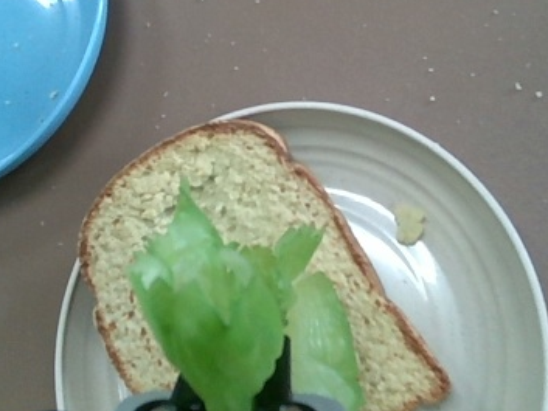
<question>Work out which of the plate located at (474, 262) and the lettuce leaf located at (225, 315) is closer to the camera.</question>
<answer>The lettuce leaf</answer>
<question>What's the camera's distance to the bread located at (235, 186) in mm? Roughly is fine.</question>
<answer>249 mm</answer>
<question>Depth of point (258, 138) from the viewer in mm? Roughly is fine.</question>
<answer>248 mm</answer>
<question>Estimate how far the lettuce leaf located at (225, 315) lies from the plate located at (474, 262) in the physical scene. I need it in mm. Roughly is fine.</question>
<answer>150 mm</answer>
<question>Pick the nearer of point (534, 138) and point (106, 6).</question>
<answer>Point (534, 138)</answer>
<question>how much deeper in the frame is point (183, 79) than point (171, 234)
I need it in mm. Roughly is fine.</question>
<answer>181 mm</answer>
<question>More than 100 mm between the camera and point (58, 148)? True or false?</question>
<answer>True</answer>
